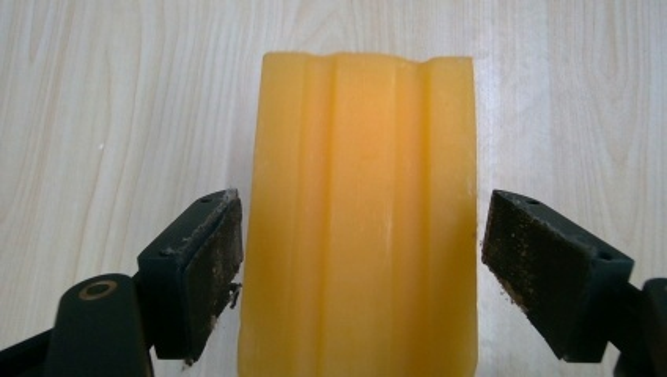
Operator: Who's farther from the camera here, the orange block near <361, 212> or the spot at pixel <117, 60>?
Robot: The spot at pixel <117, 60>.
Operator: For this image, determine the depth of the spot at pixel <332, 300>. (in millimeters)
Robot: 101mm.
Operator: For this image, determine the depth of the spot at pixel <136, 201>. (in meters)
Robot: 0.197m.
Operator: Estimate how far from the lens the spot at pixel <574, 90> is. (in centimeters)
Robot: 19.7cm.
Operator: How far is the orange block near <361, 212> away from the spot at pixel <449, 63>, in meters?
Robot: 0.056m.
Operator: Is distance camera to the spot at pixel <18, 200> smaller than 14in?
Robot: Yes.
